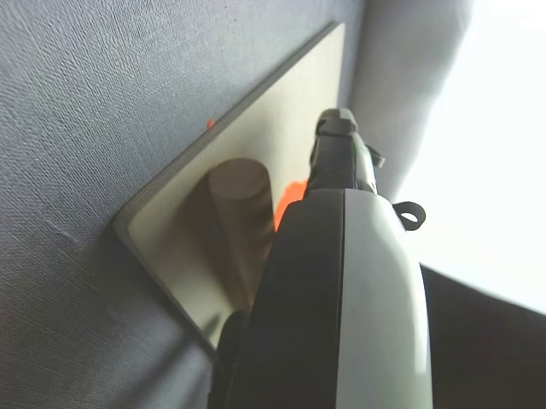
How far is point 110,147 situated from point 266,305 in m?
0.067

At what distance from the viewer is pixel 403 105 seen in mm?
327

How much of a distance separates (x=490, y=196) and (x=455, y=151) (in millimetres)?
93

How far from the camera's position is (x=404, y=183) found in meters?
0.412

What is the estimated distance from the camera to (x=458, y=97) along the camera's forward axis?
30.7 cm

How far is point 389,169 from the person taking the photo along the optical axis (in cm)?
40.1

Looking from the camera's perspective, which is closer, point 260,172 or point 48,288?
point 48,288

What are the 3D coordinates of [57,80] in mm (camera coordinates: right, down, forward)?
(-57, -32, 63)

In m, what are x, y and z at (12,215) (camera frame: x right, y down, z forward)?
(-0.068, 0.000, 0.063)

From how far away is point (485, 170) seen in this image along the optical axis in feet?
1.185

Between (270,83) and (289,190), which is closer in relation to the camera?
(270,83)

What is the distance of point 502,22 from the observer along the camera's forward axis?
248 mm

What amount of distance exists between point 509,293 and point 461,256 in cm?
12.7

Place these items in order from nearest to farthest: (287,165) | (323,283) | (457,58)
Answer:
(323,283) < (287,165) < (457,58)

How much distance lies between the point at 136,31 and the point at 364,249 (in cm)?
8.7

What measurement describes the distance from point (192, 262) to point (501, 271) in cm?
54.3

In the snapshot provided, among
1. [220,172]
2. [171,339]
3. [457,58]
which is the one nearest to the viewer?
[220,172]

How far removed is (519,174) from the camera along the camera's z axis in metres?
0.348

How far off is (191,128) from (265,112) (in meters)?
0.051

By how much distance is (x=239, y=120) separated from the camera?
12.9 cm

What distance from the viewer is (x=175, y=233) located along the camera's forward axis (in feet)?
0.368

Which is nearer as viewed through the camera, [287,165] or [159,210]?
[159,210]

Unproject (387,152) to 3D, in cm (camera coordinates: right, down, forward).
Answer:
(12.9, -8.7, 38.3)
